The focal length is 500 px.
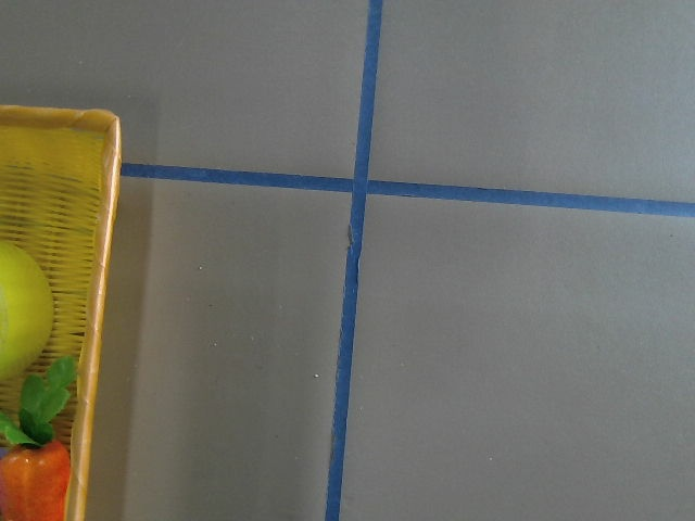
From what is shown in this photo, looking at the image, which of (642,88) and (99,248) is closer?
(99,248)

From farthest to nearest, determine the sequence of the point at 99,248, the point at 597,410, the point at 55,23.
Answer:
the point at 55,23 → the point at 597,410 → the point at 99,248

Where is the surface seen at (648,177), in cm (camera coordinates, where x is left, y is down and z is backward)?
(-21.6, -5.9, -36.0)

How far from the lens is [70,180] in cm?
36.6

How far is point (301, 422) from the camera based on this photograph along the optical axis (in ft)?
1.19

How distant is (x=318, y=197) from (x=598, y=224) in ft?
0.67

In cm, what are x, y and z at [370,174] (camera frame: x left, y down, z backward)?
(-1.6, -6.2, -36.9)

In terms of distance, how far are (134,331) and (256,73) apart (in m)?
0.21

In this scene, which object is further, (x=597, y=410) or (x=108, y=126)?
(x=597, y=410)

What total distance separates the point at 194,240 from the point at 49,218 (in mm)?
108

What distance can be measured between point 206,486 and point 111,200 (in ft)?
0.70

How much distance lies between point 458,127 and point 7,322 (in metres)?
0.33

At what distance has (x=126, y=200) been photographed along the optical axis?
37.5cm

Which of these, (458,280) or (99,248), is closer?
(99,248)

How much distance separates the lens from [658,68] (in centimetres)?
36.3

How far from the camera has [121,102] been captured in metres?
0.38

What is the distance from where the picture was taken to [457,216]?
365mm

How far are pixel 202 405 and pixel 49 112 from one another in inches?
8.70

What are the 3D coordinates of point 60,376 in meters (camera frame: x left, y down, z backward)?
(0.200, 0.082, -0.348)

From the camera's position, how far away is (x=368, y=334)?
0.36 meters

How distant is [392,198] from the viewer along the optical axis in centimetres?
36.8

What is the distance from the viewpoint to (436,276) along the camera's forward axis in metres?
0.36

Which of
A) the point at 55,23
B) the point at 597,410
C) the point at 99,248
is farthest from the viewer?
the point at 55,23
